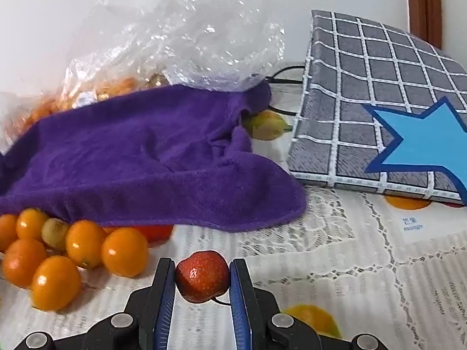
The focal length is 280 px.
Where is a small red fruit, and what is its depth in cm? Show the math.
Pixel: (200, 277)
Edge pixels: (193, 253), (211, 299)
Size in pixels = sqrt((211 - 193)**2 + (299 - 253)**2) = 49 px
Actual size ~ 2.0 cm
Depth = focal length * actual size / size in pixels = 280 * 2.0 / 49 = 11.4 cm
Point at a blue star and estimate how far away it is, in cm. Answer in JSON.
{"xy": [409, 119], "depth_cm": 21.1}
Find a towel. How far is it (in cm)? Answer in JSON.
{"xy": [128, 154], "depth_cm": 29.7}
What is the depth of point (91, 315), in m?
0.161
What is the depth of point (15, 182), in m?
0.322
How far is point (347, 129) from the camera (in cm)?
21.9
